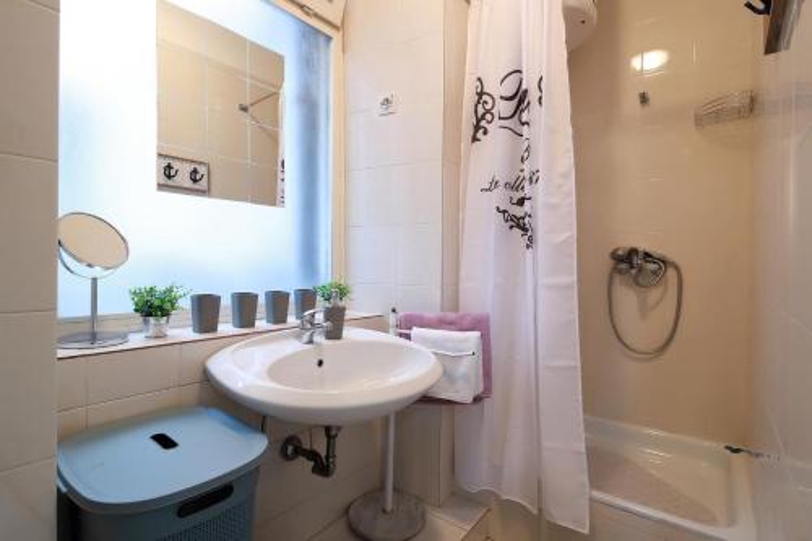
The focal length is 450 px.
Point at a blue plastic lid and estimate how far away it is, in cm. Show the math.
Position in the image: (156, 458)
Edges: (59, 476), (267, 439)
Size in pixels = √((267 - 59)² + (476 - 439)²) = 211 px
Physical size ≈ 38.0 cm
Distance from the camera = focal length · physical size / size in pixels = 450 · 38.0 / 211 = 81.0 cm
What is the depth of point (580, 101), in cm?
195.8
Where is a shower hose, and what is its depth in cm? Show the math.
Position in the image: (645, 286)
Edges: (643, 356), (661, 260)
Size in pixels = √((661 - 643)² + (356 - 260)²) = 98 px
Physical size ≈ 38.8 cm
Distance from the camera = focal length · physical size / size in pixels = 450 · 38.8 / 98 = 178.2 cm
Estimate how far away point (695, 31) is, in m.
1.698
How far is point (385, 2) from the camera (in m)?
1.531
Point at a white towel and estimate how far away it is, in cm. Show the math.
Position in the image: (453, 363)
Edges: (436, 328), (471, 402)
Size in pixels = √((471 - 436)² + (402 - 328)²) = 82 px
Physical size ≈ 22.8 cm
Distance from the camera = focal length · physical size / size in pixels = 450 · 22.8 / 82 = 125.1 cm
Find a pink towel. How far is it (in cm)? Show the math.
Position in the image: (458, 327)
Edges: (403, 312), (489, 358)
Size in pixels = √((489 - 403)² + (358 - 312)²) = 98 px
Physical size ≈ 28.9 cm
Distance from the camera = focal length · physical size / size in pixels = 450 · 28.9 / 98 = 132.7 cm
